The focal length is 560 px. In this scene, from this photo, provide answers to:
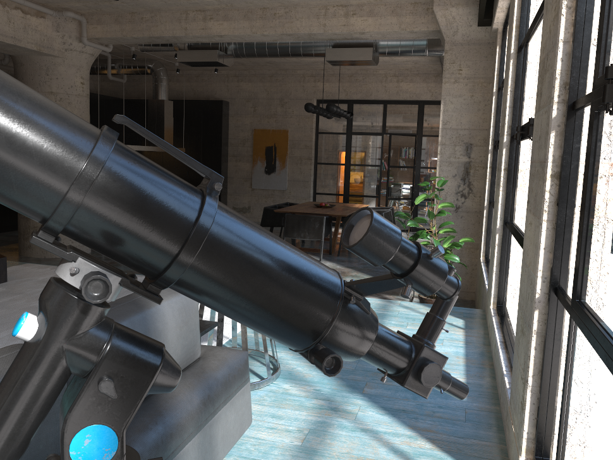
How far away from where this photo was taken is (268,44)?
327 inches

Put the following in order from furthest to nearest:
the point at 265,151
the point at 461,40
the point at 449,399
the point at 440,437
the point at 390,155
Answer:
the point at 265,151, the point at 390,155, the point at 461,40, the point at 449,399, the point at 440,437

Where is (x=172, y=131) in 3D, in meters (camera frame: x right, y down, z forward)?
(-2.91, -2.14, 12.11)

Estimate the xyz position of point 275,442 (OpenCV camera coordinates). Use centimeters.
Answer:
(-14, 92, 244)

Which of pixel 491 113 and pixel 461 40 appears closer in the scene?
pixel 491 113

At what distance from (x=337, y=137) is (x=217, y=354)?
11850 millimetres

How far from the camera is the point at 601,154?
1472 mm

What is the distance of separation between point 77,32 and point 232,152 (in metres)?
6.37

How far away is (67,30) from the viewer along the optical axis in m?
8.13

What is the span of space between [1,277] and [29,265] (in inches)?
34.0

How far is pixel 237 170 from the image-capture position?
1437cm

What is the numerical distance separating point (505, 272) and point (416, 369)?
3.42m

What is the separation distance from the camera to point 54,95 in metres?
8.36

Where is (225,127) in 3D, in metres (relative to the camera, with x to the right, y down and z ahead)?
(-2.04, -2.59, 14.14)

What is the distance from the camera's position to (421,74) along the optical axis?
1291 centimetres

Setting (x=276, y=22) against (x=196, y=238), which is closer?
(x=196, y=238)

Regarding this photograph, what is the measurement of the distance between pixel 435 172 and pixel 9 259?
30.0 feet

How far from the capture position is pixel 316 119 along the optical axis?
1389cm

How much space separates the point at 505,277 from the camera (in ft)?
12.6

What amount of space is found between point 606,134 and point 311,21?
6470 millimetres

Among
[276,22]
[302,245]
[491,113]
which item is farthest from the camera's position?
[302,245]

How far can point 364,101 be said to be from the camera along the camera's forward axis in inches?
533
